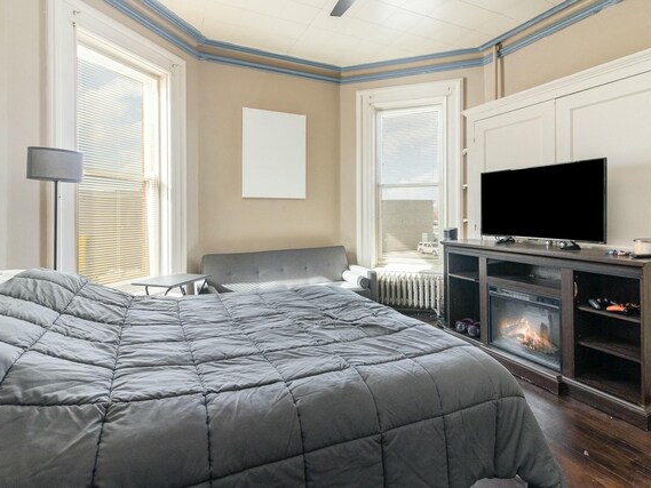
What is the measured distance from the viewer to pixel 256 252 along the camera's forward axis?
13.5 ft

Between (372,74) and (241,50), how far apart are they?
1479 mm

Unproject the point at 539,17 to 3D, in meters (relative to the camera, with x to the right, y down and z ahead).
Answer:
(1.86, -1.97, 3.30)

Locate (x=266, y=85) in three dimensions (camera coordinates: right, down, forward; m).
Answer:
(-0.65, -1.75, 4.23)

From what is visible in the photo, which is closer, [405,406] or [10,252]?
[405,406]

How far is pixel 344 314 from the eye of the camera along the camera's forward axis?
1.92 metres

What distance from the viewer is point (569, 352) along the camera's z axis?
247cm

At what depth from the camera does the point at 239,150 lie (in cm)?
412

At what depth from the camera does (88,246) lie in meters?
3.00

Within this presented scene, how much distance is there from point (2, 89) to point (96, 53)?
0.91 metres

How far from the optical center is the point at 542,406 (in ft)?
7.68

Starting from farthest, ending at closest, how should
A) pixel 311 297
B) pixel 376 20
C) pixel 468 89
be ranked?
1. pixel 468 89
2. pixel 376 20
3. pixel 311 297

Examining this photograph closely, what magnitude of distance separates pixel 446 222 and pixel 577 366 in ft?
6.84

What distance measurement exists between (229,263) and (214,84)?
1861 millimetres

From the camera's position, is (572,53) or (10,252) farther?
(572,53)

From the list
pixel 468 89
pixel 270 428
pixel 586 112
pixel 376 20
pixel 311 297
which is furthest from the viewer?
pixel 468 89

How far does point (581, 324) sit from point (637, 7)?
229 cm

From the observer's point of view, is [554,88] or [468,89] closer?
[554,88]

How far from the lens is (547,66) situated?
11.1ft

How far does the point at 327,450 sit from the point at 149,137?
3.38 m

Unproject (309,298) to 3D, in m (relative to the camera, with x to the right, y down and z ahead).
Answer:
(-0.09, 0.32, 2.25)

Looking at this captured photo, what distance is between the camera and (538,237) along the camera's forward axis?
9.65 ft

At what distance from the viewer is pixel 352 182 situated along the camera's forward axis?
4.57 meters
